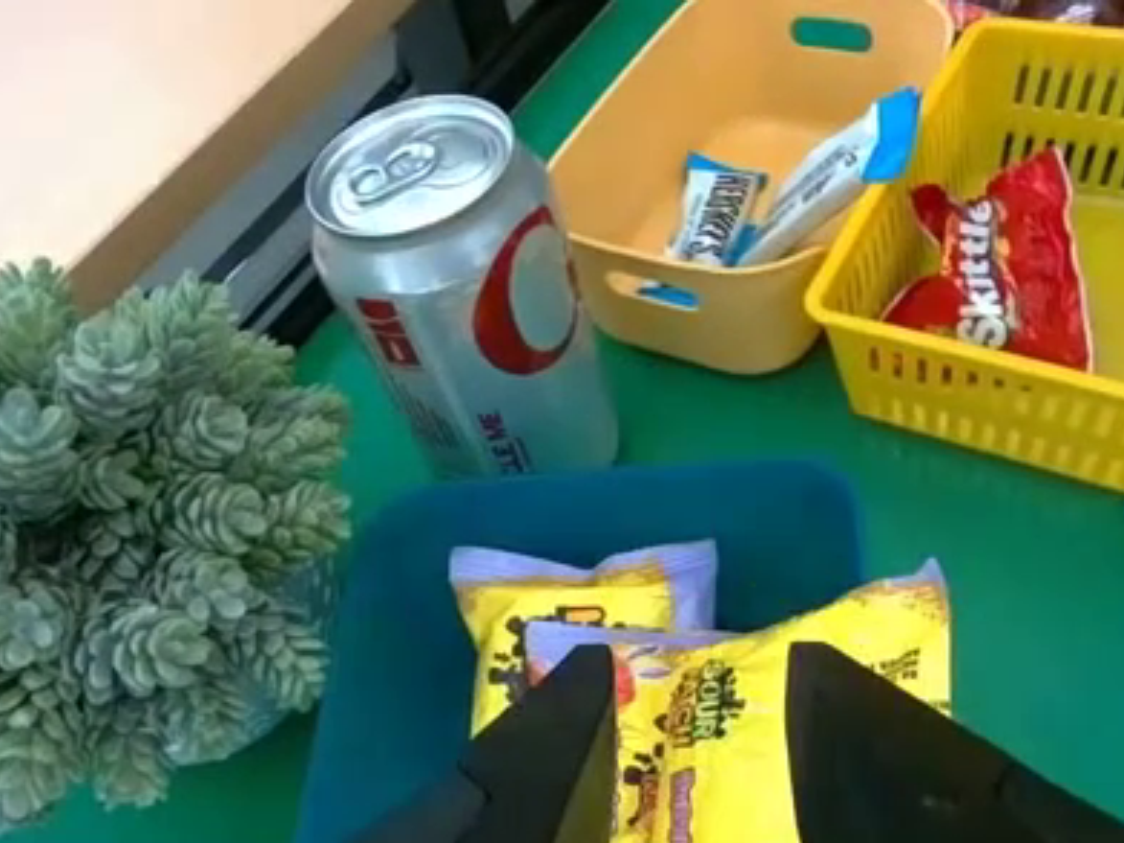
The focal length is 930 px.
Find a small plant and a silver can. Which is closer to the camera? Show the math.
Small plant: pixel (30, 548), depth: about 20.2 cm
Silver can: pixel (464, 289), depth: about 22.5 cm
Comparison: 20.2 < 22.5
Answer: small plant
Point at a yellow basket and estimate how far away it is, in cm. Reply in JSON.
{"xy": [1090, 260], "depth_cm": 32.2}
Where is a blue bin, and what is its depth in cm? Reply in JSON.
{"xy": [602, 548], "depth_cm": 25.5}
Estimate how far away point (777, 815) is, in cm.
18.9
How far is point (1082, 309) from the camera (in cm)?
29.1
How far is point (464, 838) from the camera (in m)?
0.06
